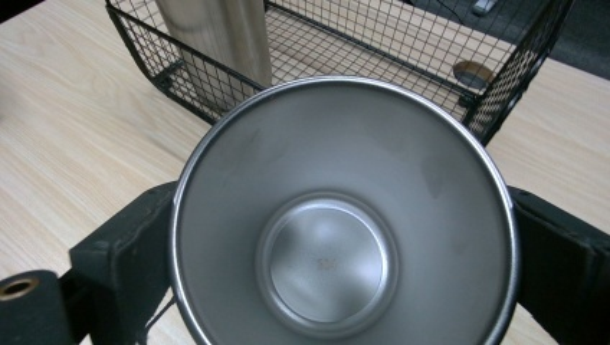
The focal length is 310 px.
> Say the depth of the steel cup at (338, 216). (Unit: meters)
roughly 0.105 m
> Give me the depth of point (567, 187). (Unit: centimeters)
roughly 30.0 cm
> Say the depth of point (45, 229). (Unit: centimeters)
roughly 27.6 cm
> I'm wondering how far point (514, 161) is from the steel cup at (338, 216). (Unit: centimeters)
roughly 29.1 cm
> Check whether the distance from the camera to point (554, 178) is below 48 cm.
yes
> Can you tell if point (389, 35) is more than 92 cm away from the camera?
no
